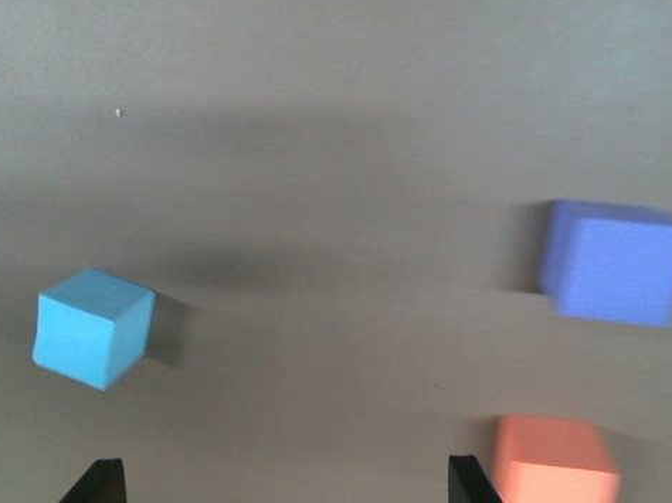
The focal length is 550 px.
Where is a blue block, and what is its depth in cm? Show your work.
Pixel: (95, 315)
Edges: (38, 307), (145, 346)
Span in pixels = √((145 - 38)² + (346 - 307)²) = 114 px
Real span ≈ 8.7 cm
Distance = focal length · real span / span in pixels = 550 · 8.7 / 114 = 42.0 cm
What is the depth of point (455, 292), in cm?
39.6
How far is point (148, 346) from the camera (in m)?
0.461
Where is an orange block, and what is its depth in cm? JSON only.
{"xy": [555, 471], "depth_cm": 36.0}
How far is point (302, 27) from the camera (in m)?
0.361
